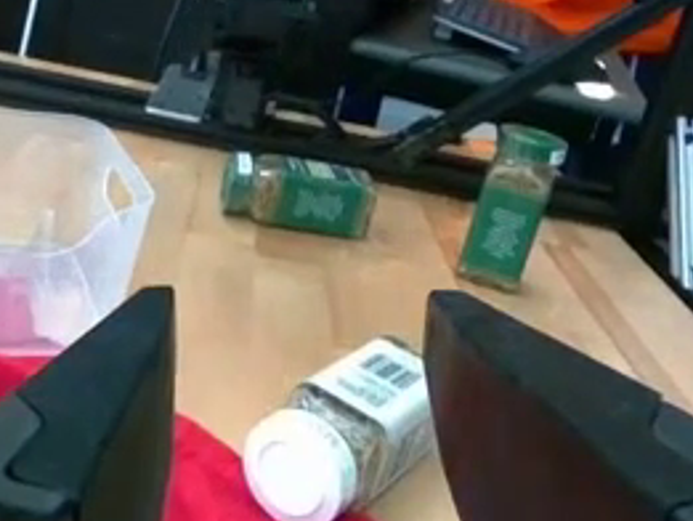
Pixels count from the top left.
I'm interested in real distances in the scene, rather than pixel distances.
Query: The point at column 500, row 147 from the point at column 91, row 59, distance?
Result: 73.8 cm
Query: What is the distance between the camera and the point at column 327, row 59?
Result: 103.4 cm
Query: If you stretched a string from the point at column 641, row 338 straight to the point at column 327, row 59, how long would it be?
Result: 55.5 cm
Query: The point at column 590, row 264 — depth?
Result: 72.1 cm
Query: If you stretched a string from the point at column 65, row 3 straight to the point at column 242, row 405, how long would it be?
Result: 88.8 cm
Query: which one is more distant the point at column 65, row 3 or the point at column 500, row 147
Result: the point at column 65, row 3
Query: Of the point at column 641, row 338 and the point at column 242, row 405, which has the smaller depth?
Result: the point at column 242, row 405
